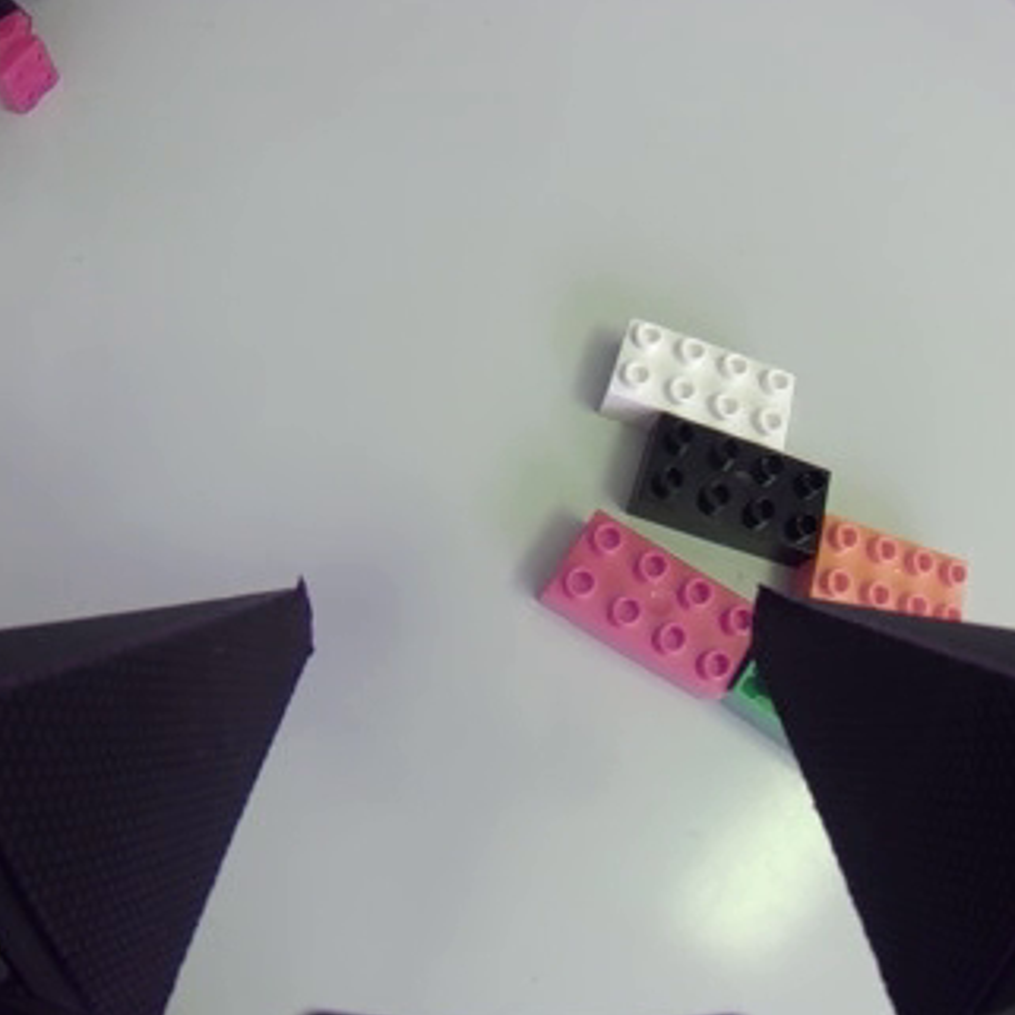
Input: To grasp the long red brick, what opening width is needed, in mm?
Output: 33mm
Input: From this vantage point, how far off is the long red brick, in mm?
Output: 208mm
